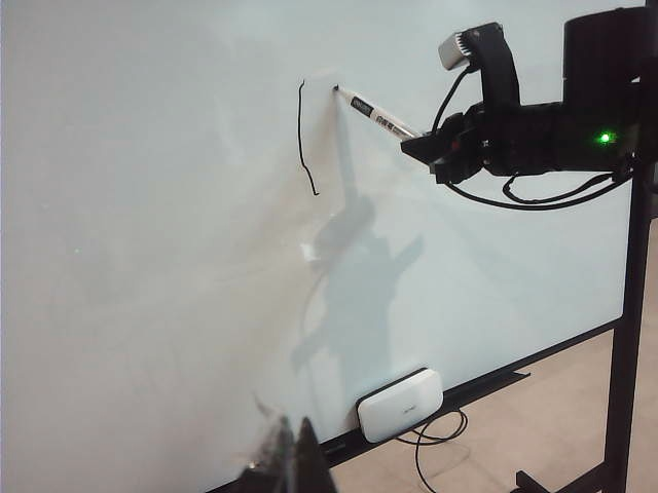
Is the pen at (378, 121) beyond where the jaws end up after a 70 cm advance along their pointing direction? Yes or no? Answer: no
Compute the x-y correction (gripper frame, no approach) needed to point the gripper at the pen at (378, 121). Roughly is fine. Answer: right: 5 cm; down: 4 cm
